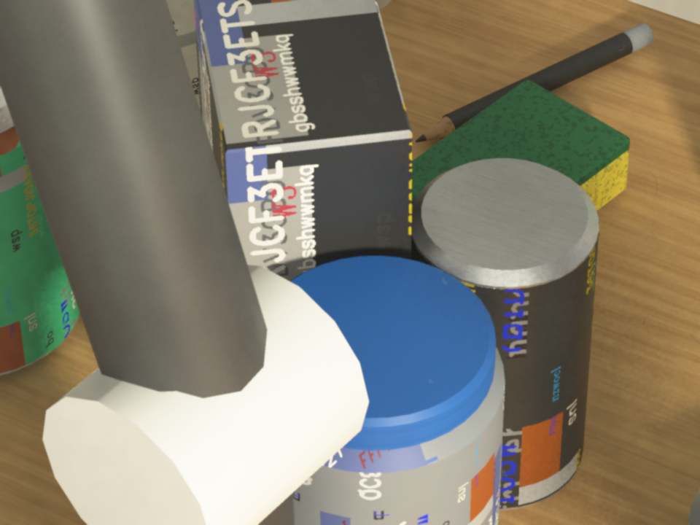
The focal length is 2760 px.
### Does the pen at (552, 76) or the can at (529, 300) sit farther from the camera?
pen

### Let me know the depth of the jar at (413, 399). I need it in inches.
34.9

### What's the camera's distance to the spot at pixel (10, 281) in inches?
40.8

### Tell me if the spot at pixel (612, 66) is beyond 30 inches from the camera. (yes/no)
Yes.

